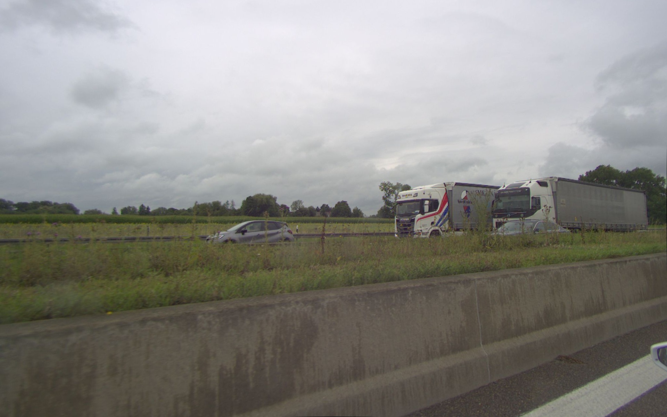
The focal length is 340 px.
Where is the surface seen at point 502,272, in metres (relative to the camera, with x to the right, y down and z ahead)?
(1.70, 0.60, 3.49)

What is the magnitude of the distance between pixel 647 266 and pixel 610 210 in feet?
80.6

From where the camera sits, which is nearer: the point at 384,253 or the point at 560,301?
the point at 560,301

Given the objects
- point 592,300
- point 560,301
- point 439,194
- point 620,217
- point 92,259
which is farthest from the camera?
point 620,217

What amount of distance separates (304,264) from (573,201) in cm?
2404

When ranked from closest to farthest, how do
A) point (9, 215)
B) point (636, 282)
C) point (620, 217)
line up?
point (636, 282)
point (620, 217)
point (9, 215)

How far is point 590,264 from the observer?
442 centimetres

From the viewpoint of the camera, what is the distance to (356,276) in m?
3.02

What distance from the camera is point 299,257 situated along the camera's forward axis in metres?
4.31

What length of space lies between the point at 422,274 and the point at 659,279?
16.1ft

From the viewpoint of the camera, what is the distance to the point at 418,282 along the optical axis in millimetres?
2887

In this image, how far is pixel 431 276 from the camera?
313cm

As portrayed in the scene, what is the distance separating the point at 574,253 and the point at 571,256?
0.06m

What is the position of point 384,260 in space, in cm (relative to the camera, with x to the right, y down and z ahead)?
(56, 56, 399)

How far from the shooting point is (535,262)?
4110 millimetres

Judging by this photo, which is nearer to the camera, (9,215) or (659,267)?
(659,267)

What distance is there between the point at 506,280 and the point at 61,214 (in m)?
94.6

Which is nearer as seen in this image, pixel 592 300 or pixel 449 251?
pixel 592 300

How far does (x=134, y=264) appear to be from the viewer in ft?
11.2

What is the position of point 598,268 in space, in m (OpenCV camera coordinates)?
(3.47, 0.73, 4.53)

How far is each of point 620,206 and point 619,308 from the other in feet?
90.6

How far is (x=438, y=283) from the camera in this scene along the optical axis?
297cm

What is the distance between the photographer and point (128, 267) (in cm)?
364
